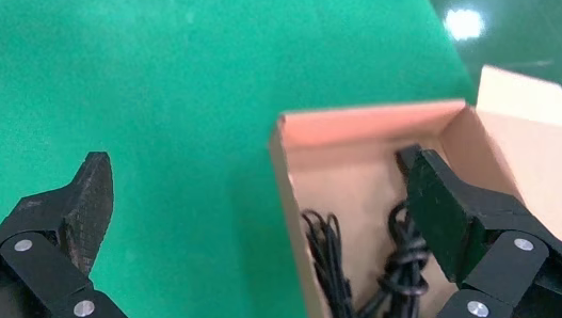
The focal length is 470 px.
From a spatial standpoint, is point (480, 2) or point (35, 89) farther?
point (480, 2)

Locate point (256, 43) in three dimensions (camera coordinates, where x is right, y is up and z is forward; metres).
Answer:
(-0.026, 0.122, 0.485)

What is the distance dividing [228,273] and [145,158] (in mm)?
121

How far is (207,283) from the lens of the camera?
1.148 feet

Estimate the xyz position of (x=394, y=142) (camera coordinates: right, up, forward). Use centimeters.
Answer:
(10.5, 1.6, 45.0)

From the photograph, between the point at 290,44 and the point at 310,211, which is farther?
the point at 290,44

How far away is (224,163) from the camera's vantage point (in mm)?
405

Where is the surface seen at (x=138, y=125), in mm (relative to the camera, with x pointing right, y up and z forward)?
(-128, 30, 405)

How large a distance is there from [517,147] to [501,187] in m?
0.05

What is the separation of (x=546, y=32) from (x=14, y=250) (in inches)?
25.75

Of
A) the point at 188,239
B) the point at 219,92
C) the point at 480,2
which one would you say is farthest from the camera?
the point at 480,2

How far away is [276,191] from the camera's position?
1.321ft

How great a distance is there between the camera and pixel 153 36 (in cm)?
46.0

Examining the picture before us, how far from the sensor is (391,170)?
0.44 m

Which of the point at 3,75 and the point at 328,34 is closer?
the point at 3,75

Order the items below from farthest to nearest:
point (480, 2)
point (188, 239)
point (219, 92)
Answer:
point (480, 2), point (219, 92), point (188, 239)

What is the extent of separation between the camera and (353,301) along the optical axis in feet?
1.19

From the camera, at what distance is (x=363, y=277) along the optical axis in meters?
0.38

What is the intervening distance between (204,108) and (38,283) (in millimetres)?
353

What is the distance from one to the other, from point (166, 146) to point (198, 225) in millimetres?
79

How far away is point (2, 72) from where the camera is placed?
1.321 feet

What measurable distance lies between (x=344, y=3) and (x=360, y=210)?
0.27 m

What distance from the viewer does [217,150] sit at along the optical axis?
0.41 m
